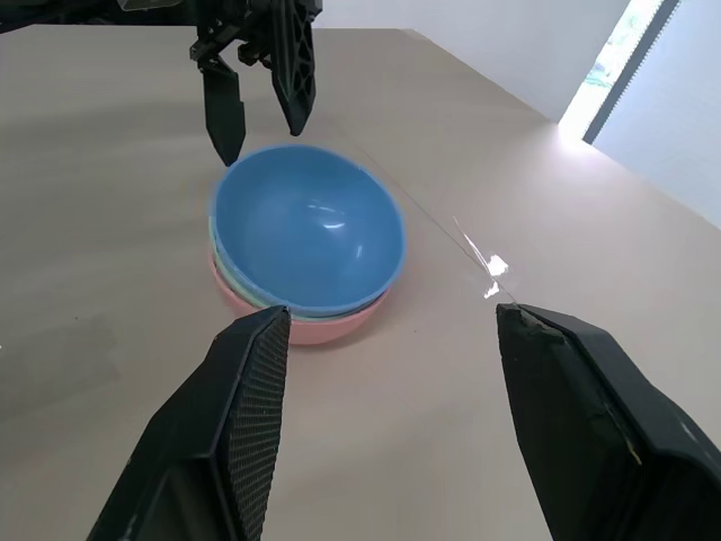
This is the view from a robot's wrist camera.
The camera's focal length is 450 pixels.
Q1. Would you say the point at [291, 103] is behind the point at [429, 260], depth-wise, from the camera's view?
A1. Nope

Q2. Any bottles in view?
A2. Nope

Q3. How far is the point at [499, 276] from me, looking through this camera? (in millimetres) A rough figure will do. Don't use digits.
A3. Four hundred twenty-six millimetres

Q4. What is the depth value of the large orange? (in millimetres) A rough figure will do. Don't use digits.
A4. Can't see any large orange

